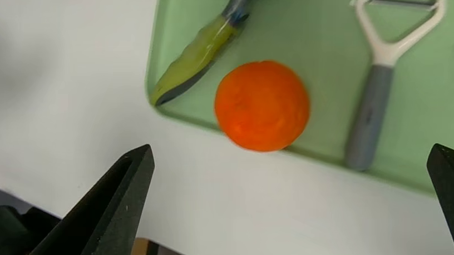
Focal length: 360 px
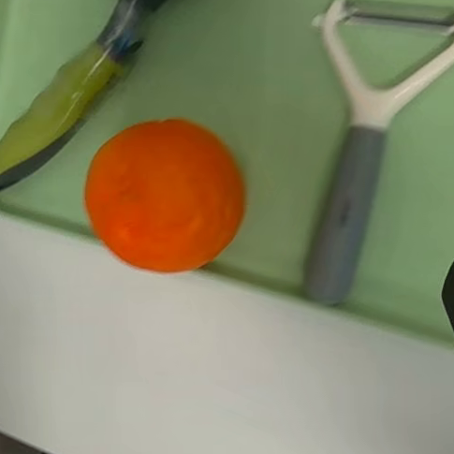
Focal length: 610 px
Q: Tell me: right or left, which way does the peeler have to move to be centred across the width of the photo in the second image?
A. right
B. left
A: B
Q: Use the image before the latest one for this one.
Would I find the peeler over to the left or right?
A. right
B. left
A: A
